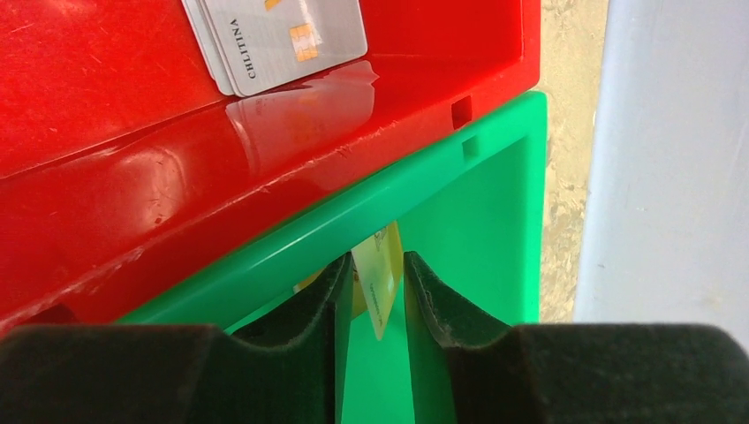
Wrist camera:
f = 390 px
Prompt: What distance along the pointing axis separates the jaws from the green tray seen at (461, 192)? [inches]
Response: 0.5 inches.

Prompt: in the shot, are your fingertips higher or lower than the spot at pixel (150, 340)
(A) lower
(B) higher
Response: B

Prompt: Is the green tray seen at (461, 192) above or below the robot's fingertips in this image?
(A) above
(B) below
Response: A

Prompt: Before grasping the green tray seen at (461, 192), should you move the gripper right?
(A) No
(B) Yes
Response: B

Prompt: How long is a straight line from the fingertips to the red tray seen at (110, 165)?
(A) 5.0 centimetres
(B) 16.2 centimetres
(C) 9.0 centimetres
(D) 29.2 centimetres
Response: C

